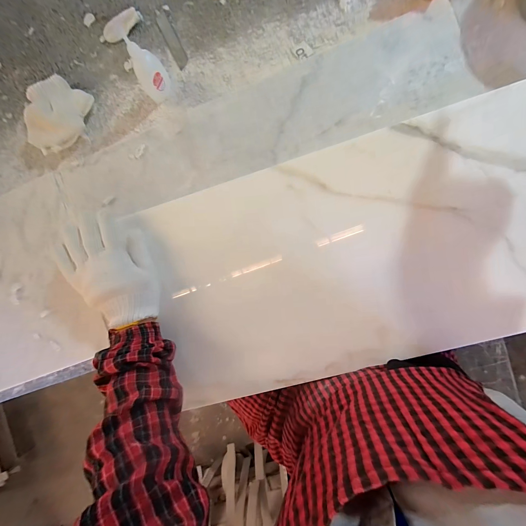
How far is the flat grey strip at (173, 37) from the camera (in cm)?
37.2
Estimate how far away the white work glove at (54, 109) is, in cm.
37.0
